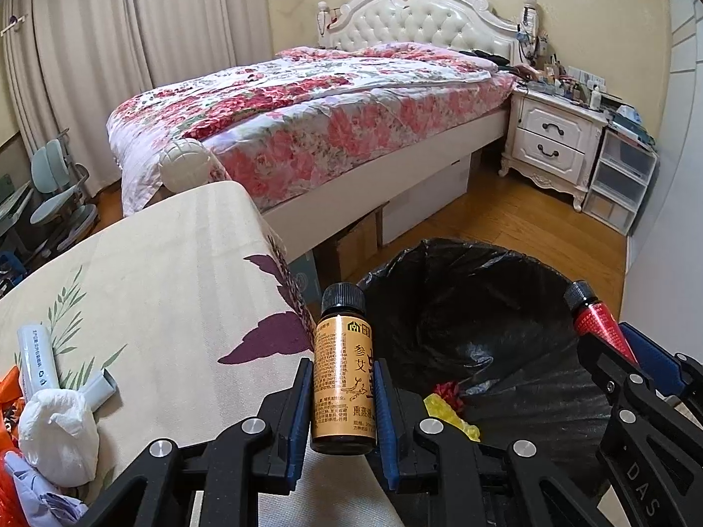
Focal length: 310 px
If a divider were set up midway between the red bottle at pixel x=597, y=320 and the upright gold-labelled bottle at pixel x=343, y=389, which compartment would the red bottle at pixel x=597, y=320 end up in, from the camera's view: left or right? right
Judging sizes from this photo as if everything were the same distance away, would you overestimate or underestimate the size of the upright gold-labelled bottle at pixel x=343, y=389 relative to the nightstand at pixel x=552, y=140? overestimate
To narrow the gap between the upright gold-labelled bottle at pixel x=343, y=389 and the nightstand at pixel x=552, y=140 by nudging only the nightstand at pixel x=552, y=140, which side of the nightstand at pixel x=552, y=140 do you touch, left or right, in the camera's view? right
If the two were slid sideways, each keeping its distance from the camera, until they overlapped in the picture, which of the upright gold-labelled bottle at pixel x=343, y=389 or the nightstand at pixel x=552, y=140 would be on top? the upright gold-labelled bottle
To drag a selection box from the center of the upright gold-labelled bottle at pixel x=343, y=389 to the center of the nightstand at pixel x=552, y=140 in top-origin pixel coordinates, would the y displacement be negative or positive? negative
If the image were displayed upside down on a monitor, which of the upright gold-labelled bottle at pixel x=343, y=389 or the nightstand at pixel x=552, y=140 would a viewer see further up the screen? the upright gold-labelled bottle
